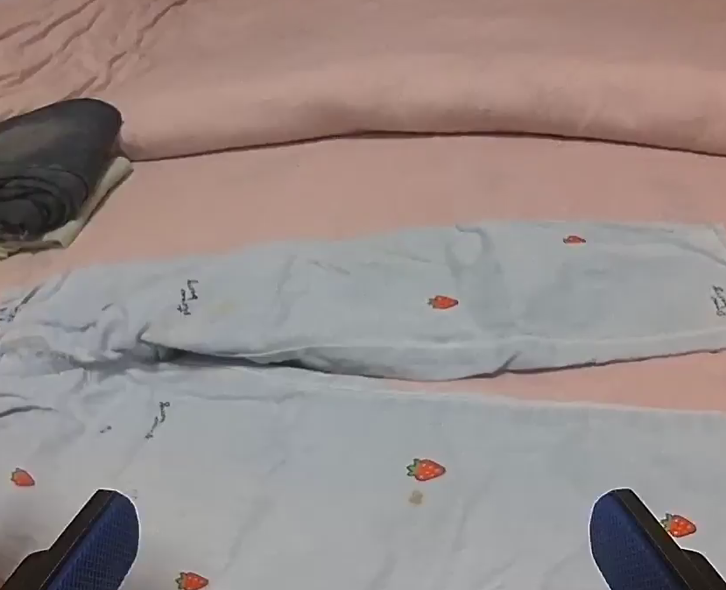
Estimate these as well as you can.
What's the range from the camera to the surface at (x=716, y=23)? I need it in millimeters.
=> 672
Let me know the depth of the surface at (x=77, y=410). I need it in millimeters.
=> 330
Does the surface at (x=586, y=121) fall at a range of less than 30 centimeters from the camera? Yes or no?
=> no
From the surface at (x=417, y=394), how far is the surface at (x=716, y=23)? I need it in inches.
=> 33.3
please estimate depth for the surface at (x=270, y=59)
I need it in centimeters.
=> 68.6
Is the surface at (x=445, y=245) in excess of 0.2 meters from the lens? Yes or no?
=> yes
